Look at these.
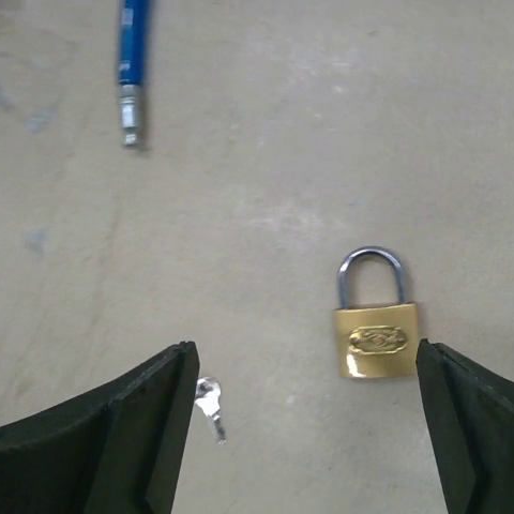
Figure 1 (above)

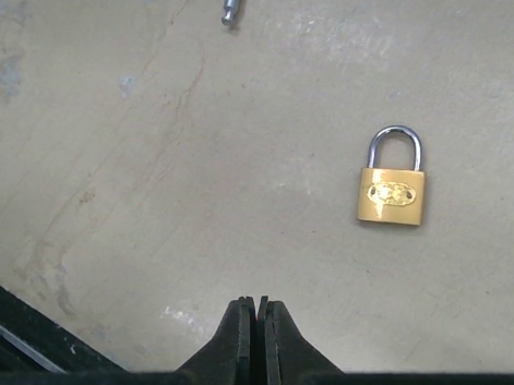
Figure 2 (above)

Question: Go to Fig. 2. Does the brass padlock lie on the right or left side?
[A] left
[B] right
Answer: B

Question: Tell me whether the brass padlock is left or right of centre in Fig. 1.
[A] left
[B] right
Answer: B

